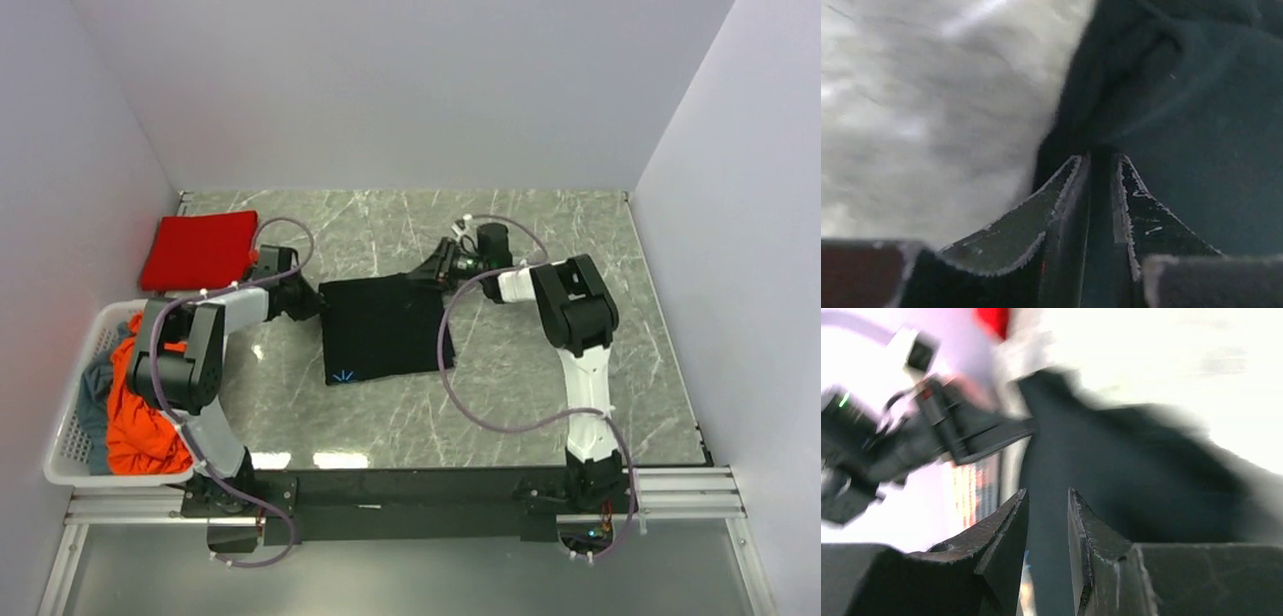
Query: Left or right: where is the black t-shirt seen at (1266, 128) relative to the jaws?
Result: right
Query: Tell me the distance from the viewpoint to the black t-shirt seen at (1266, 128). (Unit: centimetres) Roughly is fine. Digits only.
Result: 18
